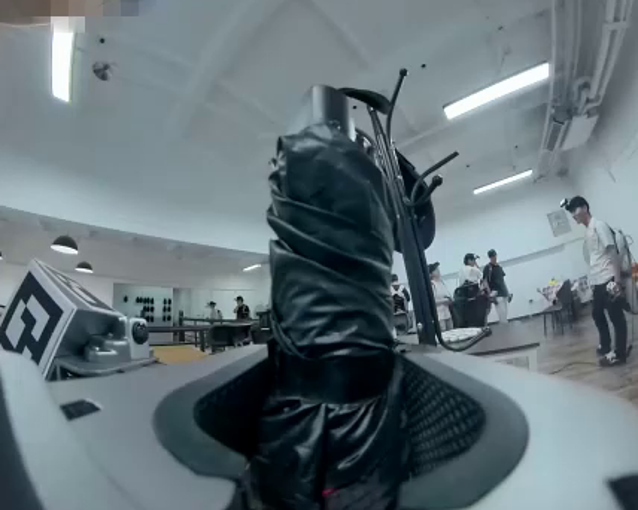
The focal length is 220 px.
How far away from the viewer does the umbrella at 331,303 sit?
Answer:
around 88 millimetres
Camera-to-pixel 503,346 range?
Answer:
around 1049 millimetres
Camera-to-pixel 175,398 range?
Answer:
around 57 millimetres
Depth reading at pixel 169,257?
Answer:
around 4800 millimetres
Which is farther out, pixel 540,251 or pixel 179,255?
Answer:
pixel 179,255
